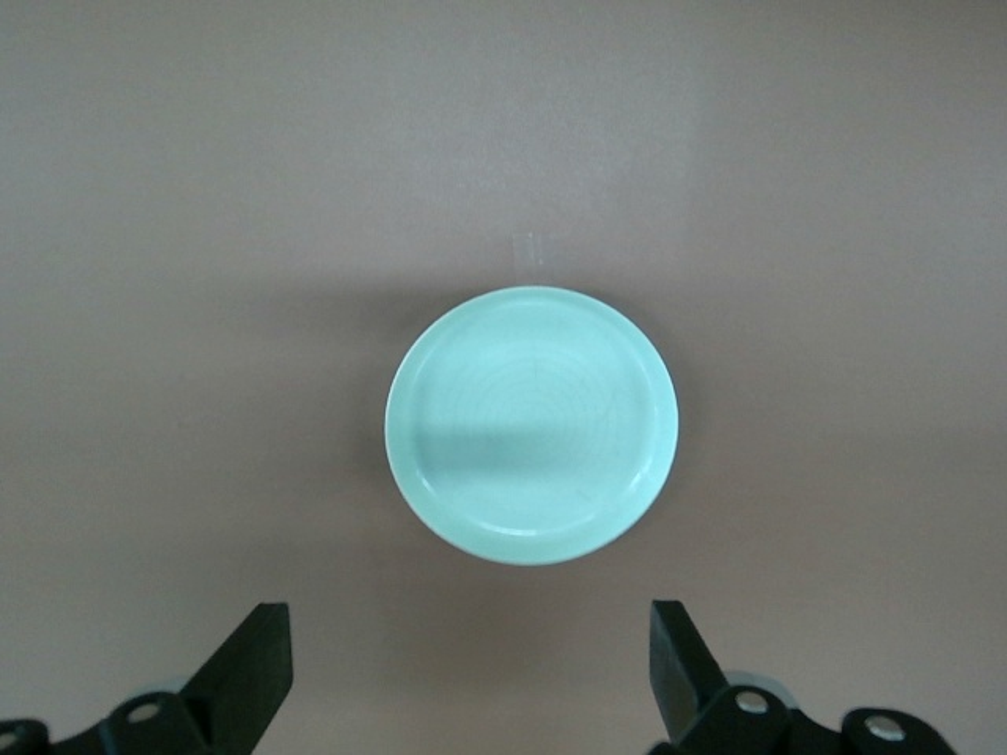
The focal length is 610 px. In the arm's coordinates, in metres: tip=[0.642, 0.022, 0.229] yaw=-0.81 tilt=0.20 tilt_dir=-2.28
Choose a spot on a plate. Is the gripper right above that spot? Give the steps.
Plate: pixel (532, 408)
Going straight down, the gripper lands at: (483, 378)
Gap right in the image ≈ 0.031 m
Gap up in the image ≈ -0.021 m
Image right, in the arm's axes = (cos(yaw), sin(yaw)) = (cos(-0.81), sin(-0.81)) = (0.689, -0.724)
Image up, in the arm's axes = (-sin(yaw), cos(yaw)) = (0.724, 0.689)
Move = gap right × image right + gap up × image up = 0.031 × (0.689, -0.724) + (-0.021) × (0.724, 0.689) = (0.006, -0.037) m
Goal = tip + move = (0.642, 0.022) + (0.006, -0.037) = (0.648, -0.015) m
Length of the move = √(0.006² + (-0.037)²) = 0.037 m
Lined up (within 0.02 m)? 0.037 ≥ 0.02, so no
